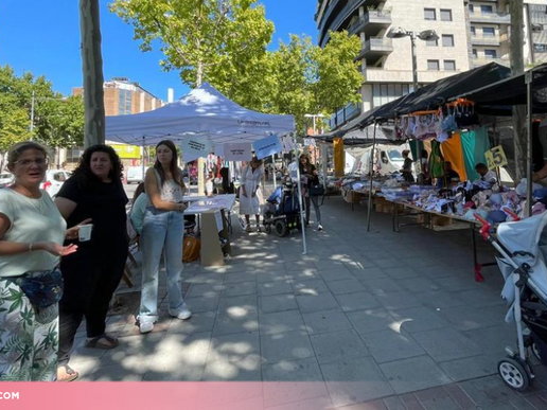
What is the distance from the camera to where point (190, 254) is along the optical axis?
567 cm

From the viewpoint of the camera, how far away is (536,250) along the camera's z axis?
7.03ft

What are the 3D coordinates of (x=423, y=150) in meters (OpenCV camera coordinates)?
(4.55, -1.64, 9.69)

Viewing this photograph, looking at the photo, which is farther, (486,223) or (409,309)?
(409,309)

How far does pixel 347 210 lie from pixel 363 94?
28979 mm

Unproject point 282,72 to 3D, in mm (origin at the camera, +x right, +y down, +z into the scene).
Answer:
(677, -9362, 23085)

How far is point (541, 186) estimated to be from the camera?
3.94 meters

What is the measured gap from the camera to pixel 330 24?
46.0 meters

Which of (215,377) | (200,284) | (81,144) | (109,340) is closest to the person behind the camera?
(215,377)

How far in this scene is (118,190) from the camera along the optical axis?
8.97 ft

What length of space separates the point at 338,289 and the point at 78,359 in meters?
2.78

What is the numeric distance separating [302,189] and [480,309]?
4798mm

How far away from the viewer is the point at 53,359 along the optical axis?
2.09 metres

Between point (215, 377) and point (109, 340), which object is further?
point (109, 340)

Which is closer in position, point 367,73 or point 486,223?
point 486,223

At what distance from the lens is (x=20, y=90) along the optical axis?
32895 millimetres

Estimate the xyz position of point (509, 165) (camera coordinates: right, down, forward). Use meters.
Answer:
(5.29, -0.88, 7.09)

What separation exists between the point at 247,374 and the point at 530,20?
5474cm

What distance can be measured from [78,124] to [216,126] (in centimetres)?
3721

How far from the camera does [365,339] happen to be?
2.89 m

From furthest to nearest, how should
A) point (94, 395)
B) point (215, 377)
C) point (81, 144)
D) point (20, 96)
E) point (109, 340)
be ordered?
point (81, 144) > point (20, 96) > point (109, 340) > point (215, 377) > point (94, 395)

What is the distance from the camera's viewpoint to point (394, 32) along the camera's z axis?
44.7 ft

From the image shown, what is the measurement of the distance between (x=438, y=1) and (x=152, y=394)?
46053mm
